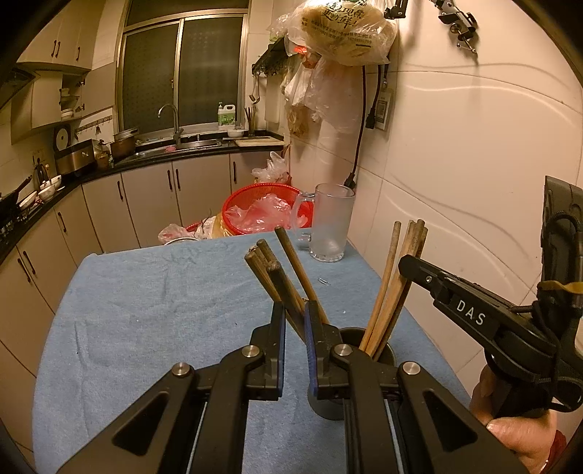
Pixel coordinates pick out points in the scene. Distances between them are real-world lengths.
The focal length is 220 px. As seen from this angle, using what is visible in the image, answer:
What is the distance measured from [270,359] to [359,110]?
2.092ft

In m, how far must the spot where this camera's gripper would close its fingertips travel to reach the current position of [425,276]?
0.10

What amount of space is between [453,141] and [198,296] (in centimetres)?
55.0

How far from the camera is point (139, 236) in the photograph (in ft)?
4.33

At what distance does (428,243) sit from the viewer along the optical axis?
1.343 feet

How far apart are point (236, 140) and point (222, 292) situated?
1240 mm

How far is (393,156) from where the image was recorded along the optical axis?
18.33 inches

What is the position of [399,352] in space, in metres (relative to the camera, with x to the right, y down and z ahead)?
(0.167, 0.156, 0.284)

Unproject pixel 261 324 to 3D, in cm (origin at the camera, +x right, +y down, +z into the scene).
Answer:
(-4.4, 11.7, 33.2)

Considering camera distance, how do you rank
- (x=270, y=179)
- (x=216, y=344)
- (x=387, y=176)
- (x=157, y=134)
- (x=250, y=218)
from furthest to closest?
(x=157, y=134)
(x=270, y=179)
(x=250, y=218)
(x=387, y=176)
(x=216, y=344)

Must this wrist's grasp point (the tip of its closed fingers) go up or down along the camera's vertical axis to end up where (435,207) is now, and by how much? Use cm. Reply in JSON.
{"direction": "up", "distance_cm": 12.0}

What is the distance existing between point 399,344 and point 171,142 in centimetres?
189.7

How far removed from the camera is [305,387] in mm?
251

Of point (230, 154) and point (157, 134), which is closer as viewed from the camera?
point (230, 154)

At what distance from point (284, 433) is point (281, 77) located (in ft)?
5.22

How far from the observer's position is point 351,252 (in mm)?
500

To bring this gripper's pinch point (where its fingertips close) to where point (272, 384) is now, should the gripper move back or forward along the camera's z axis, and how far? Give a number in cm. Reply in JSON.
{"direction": "back", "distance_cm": 6.8}

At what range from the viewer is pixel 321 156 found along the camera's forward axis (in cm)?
84.3

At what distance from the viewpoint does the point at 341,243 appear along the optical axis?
45.8cm

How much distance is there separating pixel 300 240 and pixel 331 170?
1.301 feet

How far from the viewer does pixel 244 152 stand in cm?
125.2

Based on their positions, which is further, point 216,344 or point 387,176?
point 387,176

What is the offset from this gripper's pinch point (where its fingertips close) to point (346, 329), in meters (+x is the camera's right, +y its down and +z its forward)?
(0.059, 0.047, 0.084)

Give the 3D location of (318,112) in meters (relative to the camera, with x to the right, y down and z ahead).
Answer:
(0.080, -0.377, 0.530)

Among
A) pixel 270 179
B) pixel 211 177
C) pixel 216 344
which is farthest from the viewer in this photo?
pixel 211 177

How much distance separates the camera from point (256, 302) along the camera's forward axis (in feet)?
1.21
